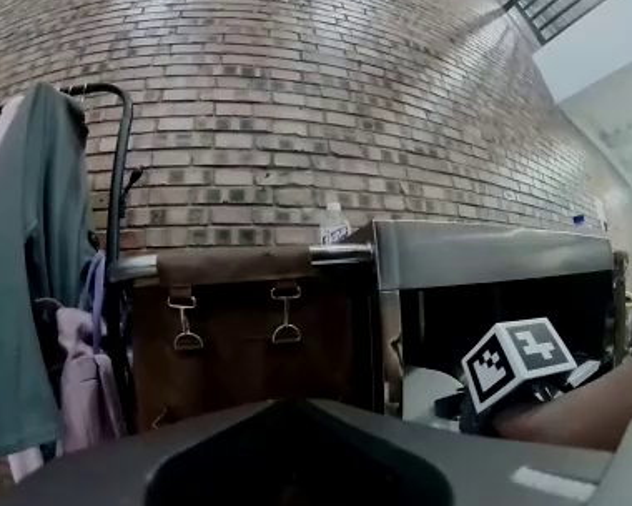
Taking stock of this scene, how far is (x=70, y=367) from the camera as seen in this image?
0.232m

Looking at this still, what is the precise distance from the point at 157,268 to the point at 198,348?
93mm

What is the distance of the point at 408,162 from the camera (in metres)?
0.910

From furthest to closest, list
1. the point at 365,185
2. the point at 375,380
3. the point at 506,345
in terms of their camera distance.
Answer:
the point at 365,185 > the point at 375,380 > the point at 506,345

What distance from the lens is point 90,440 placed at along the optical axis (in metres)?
0.212

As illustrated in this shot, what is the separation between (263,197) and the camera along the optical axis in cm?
71.7

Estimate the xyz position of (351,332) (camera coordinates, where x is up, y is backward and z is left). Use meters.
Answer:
(-0.092, -0.283, -0.043)

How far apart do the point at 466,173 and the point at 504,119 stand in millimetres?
685

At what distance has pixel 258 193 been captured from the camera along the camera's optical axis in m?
0.714

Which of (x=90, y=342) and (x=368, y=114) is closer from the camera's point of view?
(x=90, y=342)

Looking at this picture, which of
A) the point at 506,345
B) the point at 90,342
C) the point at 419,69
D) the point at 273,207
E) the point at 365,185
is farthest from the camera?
the point at 419,69

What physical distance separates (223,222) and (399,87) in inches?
36.94

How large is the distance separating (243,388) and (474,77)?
6.080 ft

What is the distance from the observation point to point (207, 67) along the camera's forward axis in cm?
73.1

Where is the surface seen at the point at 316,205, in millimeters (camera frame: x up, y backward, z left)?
(145, -763, -3)

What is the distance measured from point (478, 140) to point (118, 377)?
5.150 feet

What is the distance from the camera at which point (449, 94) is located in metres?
1.095

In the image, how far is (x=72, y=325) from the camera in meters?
0.262

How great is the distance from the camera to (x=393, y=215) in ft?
2.770

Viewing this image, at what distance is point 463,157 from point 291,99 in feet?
2.521

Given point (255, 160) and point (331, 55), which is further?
point (331, 55)

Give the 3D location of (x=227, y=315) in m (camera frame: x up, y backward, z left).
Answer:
(-0.063, -0.240, 0.090)
